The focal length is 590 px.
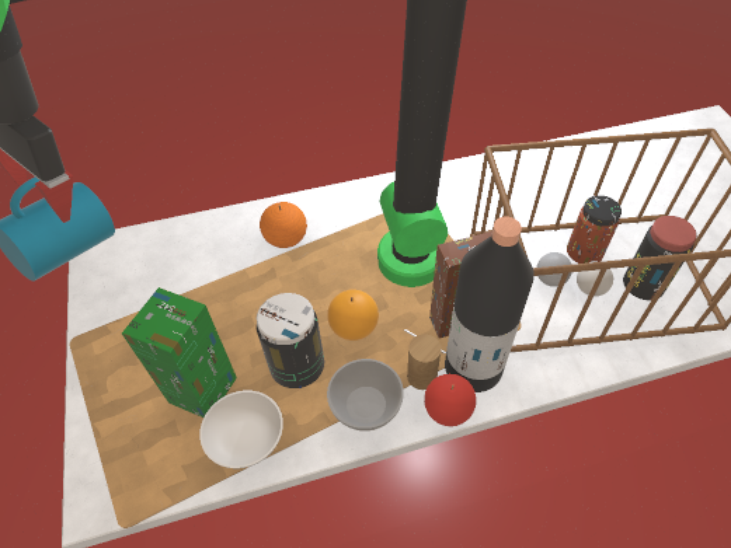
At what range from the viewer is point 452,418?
2.576ft

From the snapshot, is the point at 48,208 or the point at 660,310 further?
the point at 660,310

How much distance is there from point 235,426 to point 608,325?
56.0 cm

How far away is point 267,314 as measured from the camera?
78.7 centimetres

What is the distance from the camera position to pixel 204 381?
793mm

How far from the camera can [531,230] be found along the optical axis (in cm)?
103.6

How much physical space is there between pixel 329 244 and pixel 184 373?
1.254 feet

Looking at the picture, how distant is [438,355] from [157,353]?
0.36 m

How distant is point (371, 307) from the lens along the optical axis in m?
0.88

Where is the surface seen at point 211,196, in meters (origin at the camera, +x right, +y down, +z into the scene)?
(-0.581, -0.291, 2.271)

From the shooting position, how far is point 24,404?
176.6 cm

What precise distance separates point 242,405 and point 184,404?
78 millimetres

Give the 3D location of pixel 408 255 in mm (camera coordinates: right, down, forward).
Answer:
(68, -28, 919)

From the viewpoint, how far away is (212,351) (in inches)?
31.00

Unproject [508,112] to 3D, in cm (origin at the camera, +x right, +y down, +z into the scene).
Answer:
(61.8, -69.5, 253.9)

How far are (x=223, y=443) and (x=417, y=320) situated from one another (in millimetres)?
341

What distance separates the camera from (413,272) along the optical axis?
3.121 feet

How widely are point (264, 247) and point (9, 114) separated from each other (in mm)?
473

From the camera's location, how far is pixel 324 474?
0.81m

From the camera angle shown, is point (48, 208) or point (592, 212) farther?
point (592, 212)
